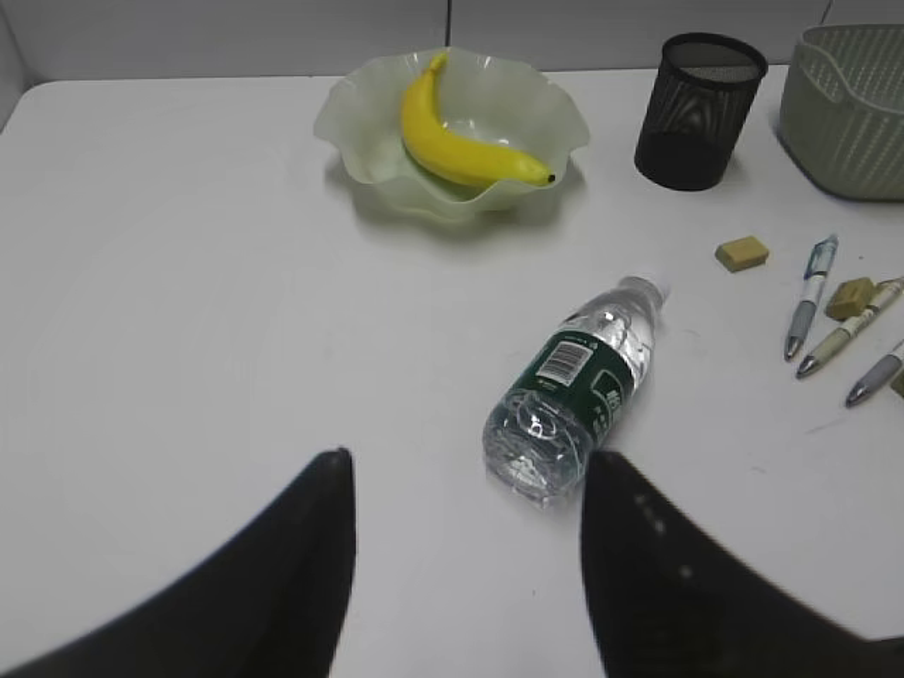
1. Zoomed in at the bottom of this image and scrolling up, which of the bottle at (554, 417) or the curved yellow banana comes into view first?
The bottle
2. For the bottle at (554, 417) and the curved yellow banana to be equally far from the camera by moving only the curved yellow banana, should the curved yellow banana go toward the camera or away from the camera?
Toward the camera
